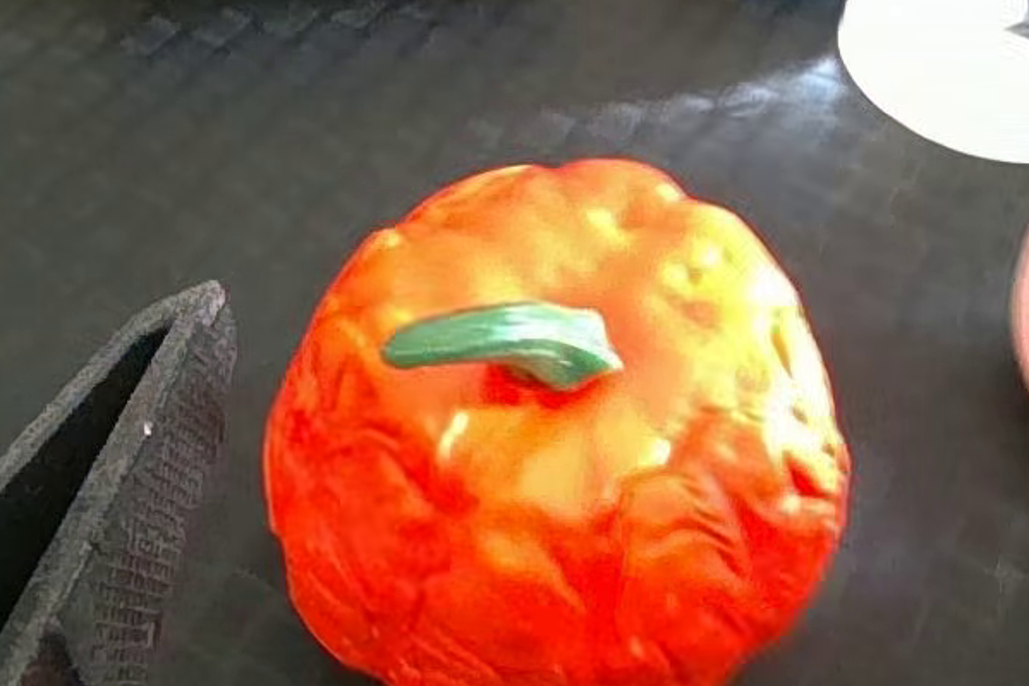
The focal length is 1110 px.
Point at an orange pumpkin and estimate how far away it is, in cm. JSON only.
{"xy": [559, 451], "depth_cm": 12.4}
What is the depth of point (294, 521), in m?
0.136
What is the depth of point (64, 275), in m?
0.199
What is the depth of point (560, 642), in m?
0.125
